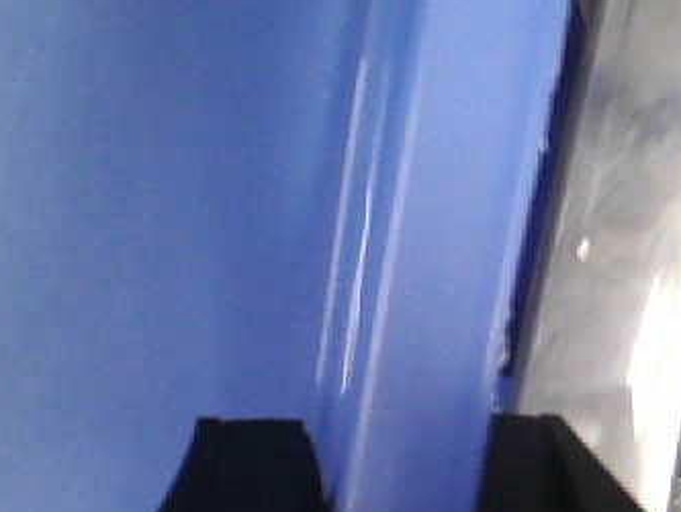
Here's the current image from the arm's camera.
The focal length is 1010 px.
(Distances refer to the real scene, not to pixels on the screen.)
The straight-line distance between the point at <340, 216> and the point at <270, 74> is 30mm.
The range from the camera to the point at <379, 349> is 107mm.
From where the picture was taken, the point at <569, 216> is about 207mm away.
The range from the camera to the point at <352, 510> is 99mm.
